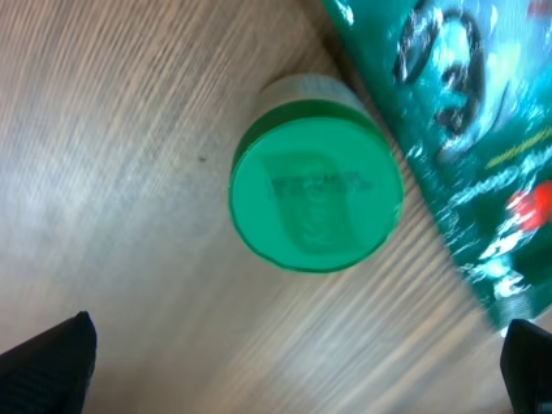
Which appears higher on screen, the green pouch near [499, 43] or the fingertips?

The green pouch near [499, 43] is higher in the picture.

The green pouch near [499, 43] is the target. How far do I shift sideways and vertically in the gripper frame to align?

Move 4 inches to the right and 2 inches up.

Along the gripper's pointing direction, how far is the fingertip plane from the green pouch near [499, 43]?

Approximately 6 inches.

